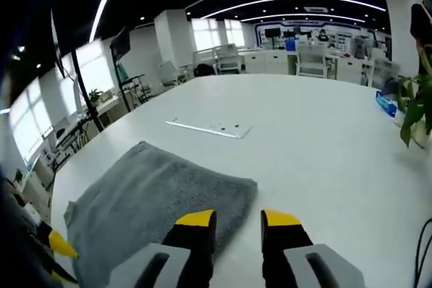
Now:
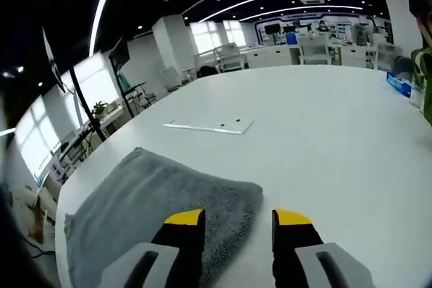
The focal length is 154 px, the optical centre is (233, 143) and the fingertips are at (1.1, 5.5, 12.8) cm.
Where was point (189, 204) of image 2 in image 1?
[198, 194]
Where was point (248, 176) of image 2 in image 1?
[246, 174]
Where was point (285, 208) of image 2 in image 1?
[275, 208]
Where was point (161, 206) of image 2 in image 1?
[174, 196]
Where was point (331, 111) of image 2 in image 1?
[320, 124]
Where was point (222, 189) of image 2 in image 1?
[226, 183]
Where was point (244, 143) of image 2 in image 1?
[242, 147]
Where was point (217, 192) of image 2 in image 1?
[221, 185]
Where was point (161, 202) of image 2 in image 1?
[173, 192]
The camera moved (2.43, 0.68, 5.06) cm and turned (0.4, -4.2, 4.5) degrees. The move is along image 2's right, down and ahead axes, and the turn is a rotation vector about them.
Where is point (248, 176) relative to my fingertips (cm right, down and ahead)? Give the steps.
Same point in image 1: (246, 174)
Lens distortion: small
Corrected for the turn = (246, 174) rotated by (-0.4, 4.2, -4.5) degrees = (260, 174)
Parallax in x = 260 - 248 = 12 px
Pixels from centre = 260 - 233 = 27 px
Depth = (focal length × move right - pixels from centre × move ahead) / parallax = (154 × 2.43 - 27 × 5.06) / 12 = (374.22 - 136.62) / 12 = 237.6 / 12 = 19.8 cm
Right of the camera = (x - centre x) × depth / focal length = (248 - 233) × 19.8 / 154 = 1.9 cm
Down from the camera = (y - centre y) × depth / focal length = (176 - 143) × 19.8 / 154 = 4.2 cm
From the fingertips = (right, down, depth) - fingertips = (1.9, 4.2, 19.8) - (1.1, 5.5, 12.8) = (0.8, -1.3, 7.0) cm
Between the fingers? no
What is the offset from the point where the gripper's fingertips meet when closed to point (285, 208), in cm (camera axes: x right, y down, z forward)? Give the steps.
Same point in image 1: (275, 208)
Lens distortion: too large to triangulate
Estimated depth ≈ 14.2 cm
Right of the camera ≈ 5.4 cm
Down from the camera ≈ 6.7 cm
From the fingertips = (right, down, depth) - fingertips = (5.4, 6.7, 14.2) - (1.1, 5.5, 12.8) = (4.3, 1.2, 1.4) cm
Between the fingers? maybe
